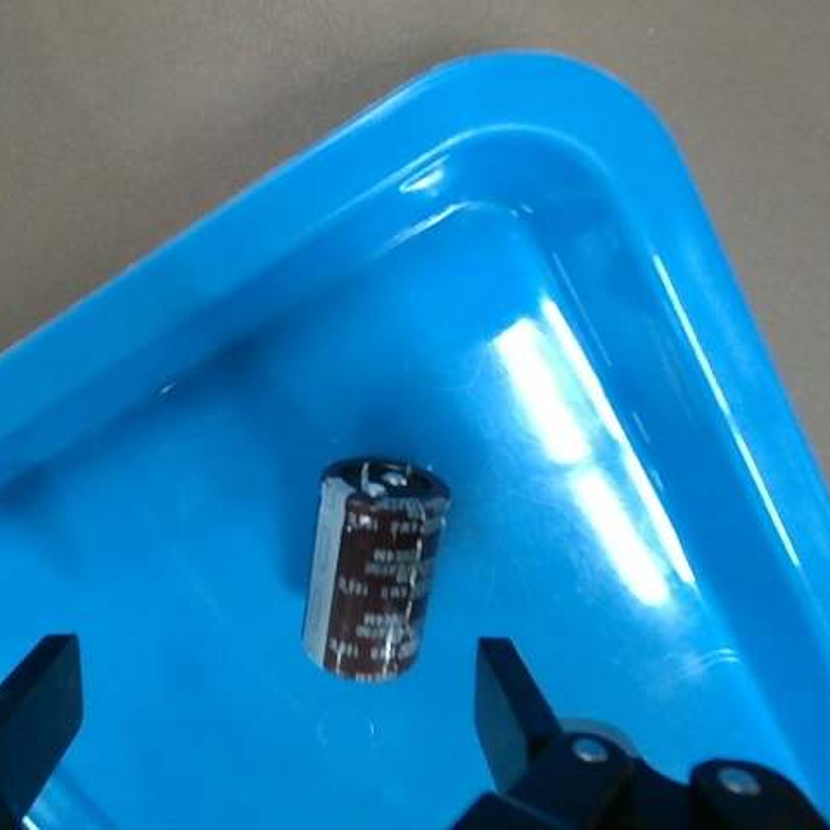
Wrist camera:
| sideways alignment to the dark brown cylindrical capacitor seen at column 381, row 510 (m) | right: 0.023 |
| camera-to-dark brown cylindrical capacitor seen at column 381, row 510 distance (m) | 0.142 |
